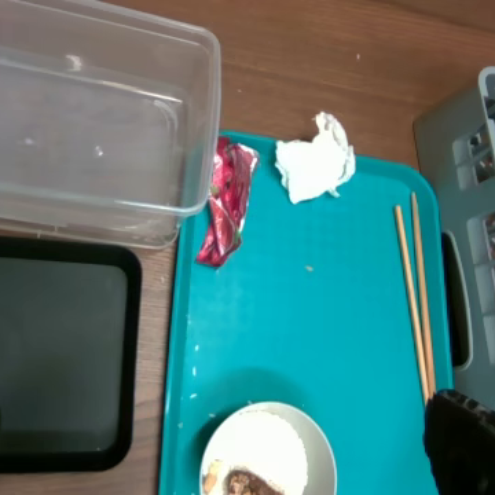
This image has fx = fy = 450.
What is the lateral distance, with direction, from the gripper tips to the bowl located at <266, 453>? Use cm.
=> Should be 4.7 cm to the right.
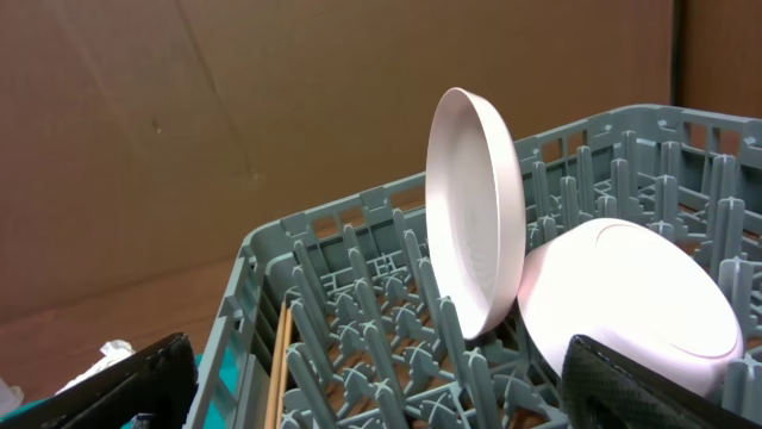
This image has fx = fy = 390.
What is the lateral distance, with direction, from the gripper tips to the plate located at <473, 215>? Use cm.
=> Should be 8.0 cm to the right.
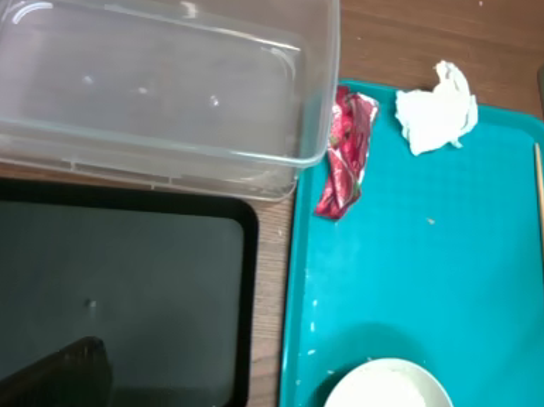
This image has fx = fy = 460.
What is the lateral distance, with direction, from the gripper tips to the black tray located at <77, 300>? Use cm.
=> Should be 21.2 cm to the left.
